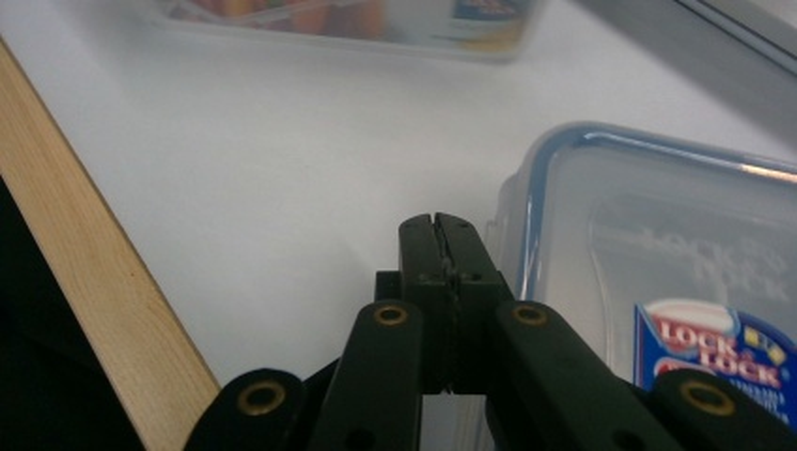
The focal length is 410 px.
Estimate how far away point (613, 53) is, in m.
0.19
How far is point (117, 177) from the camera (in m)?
0.15
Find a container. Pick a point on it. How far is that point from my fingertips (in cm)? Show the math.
Where the fingertips would meet: at (430, 249), depth: about 11.2 cm
Container: at (444, 27), depth: about 19.4 cm
Ahead = object depth - fingertip depth = 19.4 - 11.2 = 8.2 cm
Right of the fingertips: about 1.3 cm
Down from the fingertips: about -10.1 cm
Straight-line distance = sqrt(ahead^2 + right^2 + down^2) = sqrt(8.2^2 + 1.3^2 + (-10.1)^2) = 13.1 cm
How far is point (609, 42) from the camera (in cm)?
19.5
